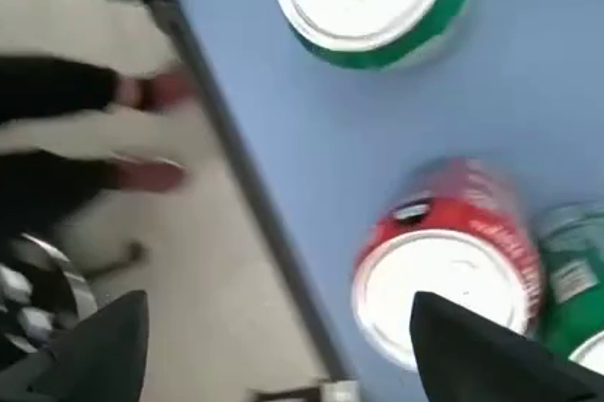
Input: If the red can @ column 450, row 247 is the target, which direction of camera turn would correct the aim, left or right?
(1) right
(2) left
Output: 1
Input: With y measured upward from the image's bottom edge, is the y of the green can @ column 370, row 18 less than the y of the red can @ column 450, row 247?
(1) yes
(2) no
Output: 2
